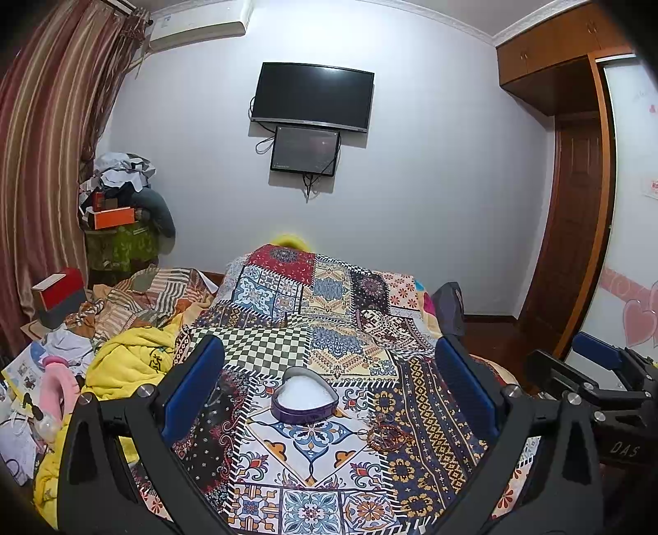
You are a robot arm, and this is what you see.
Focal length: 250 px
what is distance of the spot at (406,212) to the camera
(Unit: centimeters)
163.5 cm, roughly.

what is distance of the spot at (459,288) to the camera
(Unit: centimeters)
169.3 cm, roughly.

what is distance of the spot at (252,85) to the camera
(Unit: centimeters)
131.8 cm, roughly.

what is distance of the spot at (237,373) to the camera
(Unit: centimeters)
38.5 cm, roughly.

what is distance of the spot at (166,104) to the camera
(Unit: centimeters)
129.1 cm, roughly.

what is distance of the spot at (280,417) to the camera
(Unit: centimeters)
31.6 cm, roughly.

